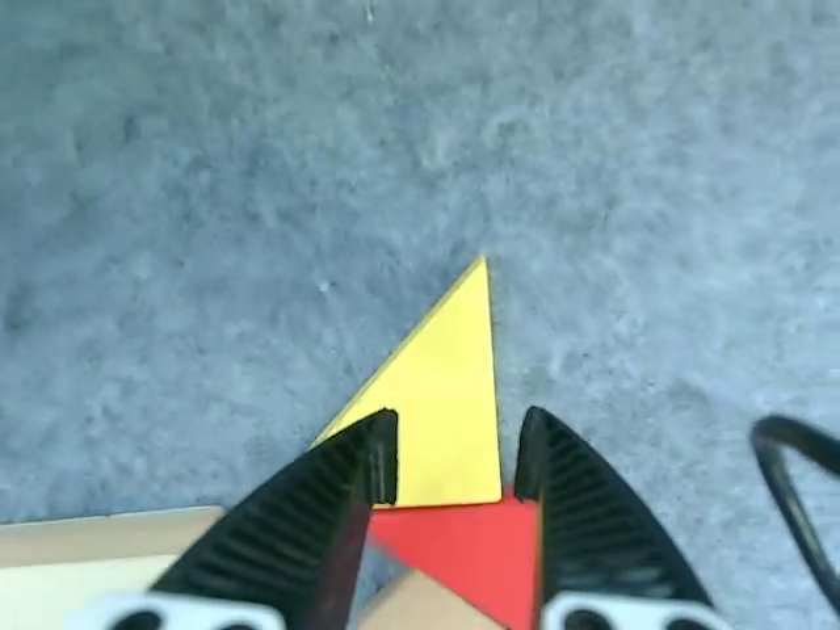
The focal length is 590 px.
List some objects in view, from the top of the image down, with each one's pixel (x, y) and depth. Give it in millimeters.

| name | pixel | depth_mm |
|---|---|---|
| yellow triangle block | [439, 381] | 154 |
| red triangle block | [484, 554] | 168 |
| beige cardboard box | [50, 571] | 182 |

